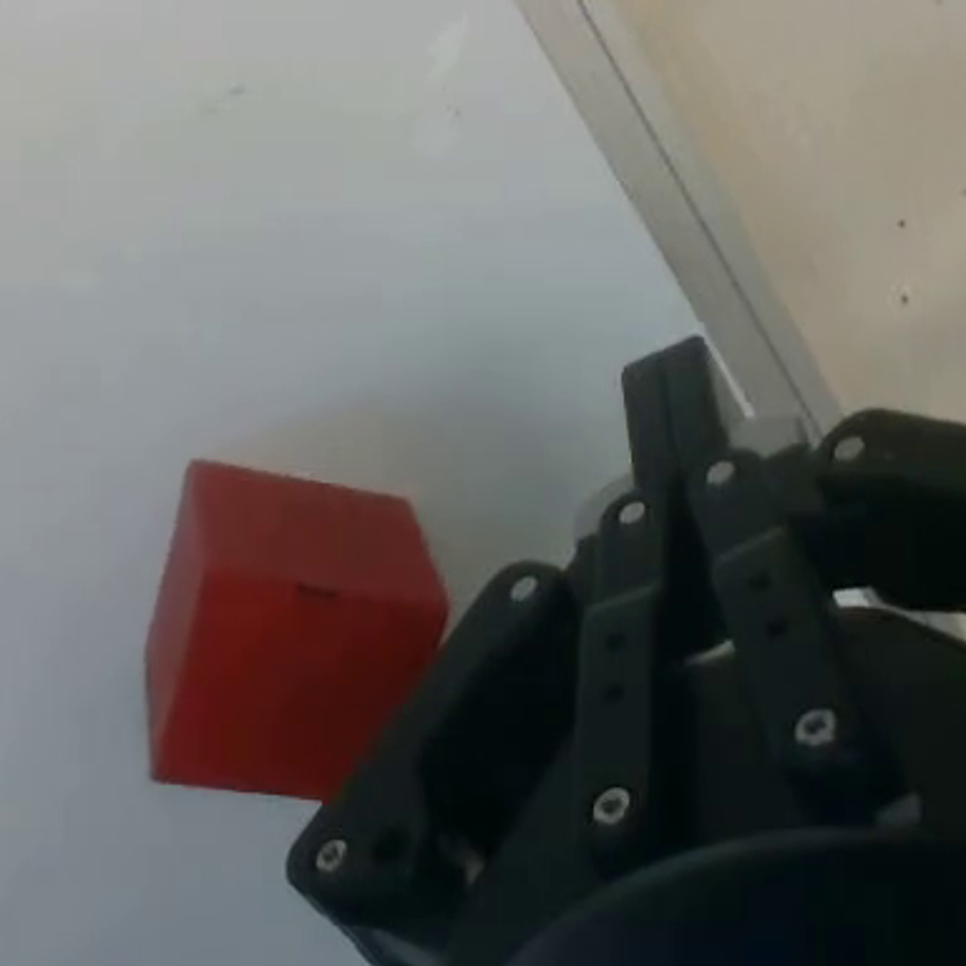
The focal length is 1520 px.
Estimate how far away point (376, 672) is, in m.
0.30
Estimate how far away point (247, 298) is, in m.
0.31
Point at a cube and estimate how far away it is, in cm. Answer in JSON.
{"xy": [298, 622], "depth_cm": 28.9}
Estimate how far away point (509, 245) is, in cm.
31.5
